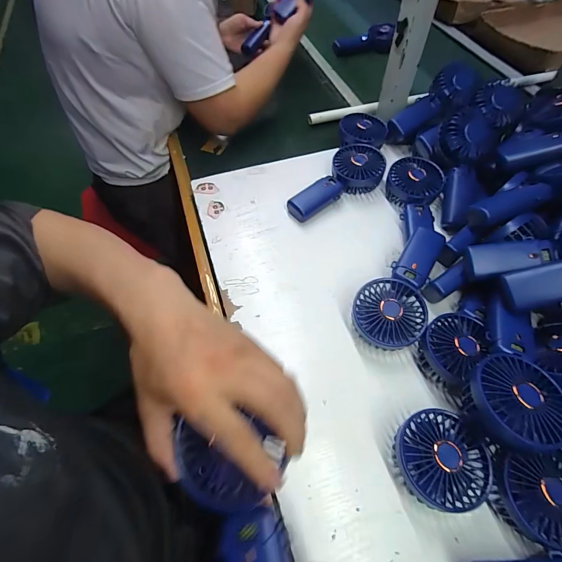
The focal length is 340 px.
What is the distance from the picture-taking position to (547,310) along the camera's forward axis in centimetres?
42.0

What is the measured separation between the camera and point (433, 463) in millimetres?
332

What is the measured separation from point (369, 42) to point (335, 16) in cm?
61.2

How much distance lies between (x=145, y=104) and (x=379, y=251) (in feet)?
1.680

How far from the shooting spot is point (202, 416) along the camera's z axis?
0.221 metres

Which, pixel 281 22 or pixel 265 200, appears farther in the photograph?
pixel 281 22

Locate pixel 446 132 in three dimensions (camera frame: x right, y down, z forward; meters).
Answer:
(0.255, -0.229, 0.516)

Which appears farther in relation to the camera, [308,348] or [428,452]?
[308,348]

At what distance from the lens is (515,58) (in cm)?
89.3

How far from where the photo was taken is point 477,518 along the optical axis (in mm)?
339

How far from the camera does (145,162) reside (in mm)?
701

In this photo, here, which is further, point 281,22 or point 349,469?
point 281,22

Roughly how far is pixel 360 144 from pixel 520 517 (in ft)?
1.734

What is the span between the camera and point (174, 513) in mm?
412

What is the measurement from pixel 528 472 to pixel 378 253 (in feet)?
0.981

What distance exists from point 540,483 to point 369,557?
0.566 feet

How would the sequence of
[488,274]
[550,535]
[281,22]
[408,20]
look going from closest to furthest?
[550,535] → [488,274] → [408,20] → [281,22]

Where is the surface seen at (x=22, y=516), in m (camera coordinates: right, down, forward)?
(-0.176, 0.160, 0.237)

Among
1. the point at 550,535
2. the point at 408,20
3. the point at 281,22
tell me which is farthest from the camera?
the point at 281,22

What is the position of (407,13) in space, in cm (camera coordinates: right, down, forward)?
(19.5, -41.2, 51.1)

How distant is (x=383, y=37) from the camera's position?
92.4 cm

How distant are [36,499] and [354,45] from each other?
3.819 ft

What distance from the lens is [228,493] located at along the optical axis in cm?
26.4
